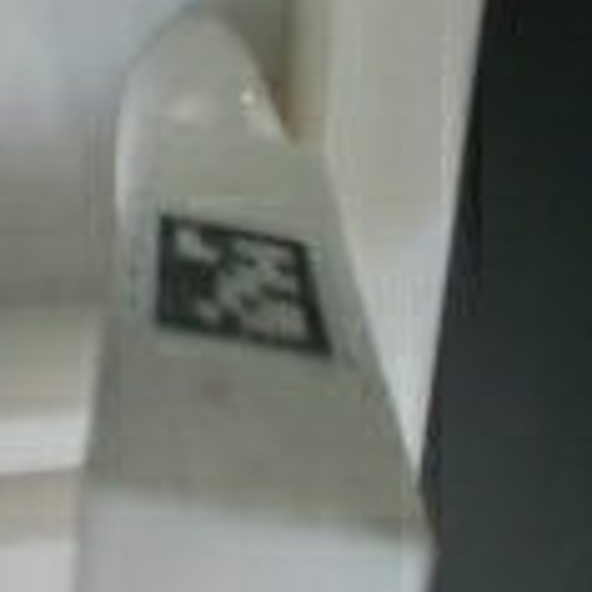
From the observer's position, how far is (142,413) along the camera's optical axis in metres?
0.076

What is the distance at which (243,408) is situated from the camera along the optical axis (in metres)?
0.081

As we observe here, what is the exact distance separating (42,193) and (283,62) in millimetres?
53

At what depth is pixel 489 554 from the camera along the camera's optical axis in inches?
8.74

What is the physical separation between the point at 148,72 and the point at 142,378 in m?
0.080

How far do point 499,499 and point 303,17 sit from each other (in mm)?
100

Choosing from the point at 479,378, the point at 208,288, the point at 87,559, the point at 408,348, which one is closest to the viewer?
the point at 87,559

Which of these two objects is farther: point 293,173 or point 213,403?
point 293,173

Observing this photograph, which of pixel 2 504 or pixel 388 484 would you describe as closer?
pixel 388 484

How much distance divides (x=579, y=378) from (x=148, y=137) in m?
0.136

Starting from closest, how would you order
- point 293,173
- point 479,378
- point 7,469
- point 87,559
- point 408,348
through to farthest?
point 87,559, point 293,173, point 7,469, point 408,348, point 479,378

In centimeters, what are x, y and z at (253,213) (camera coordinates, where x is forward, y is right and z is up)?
(11.1, -0.6, 0.7)

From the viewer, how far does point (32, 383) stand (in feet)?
0.492

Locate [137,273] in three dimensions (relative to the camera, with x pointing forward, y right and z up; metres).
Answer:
(0.094, -0.019, 0.001)

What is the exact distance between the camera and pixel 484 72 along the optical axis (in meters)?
0.182

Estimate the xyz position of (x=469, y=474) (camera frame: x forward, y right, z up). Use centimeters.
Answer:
(21.3, 4.4, -2.6)

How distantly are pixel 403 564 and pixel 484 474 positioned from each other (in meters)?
0.146

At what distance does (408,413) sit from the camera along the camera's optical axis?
0.554ft

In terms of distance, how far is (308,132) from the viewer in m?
0.153

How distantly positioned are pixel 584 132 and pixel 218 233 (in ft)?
0.391

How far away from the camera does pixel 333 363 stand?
0.295 feet

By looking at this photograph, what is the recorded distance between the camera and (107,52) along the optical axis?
156mm
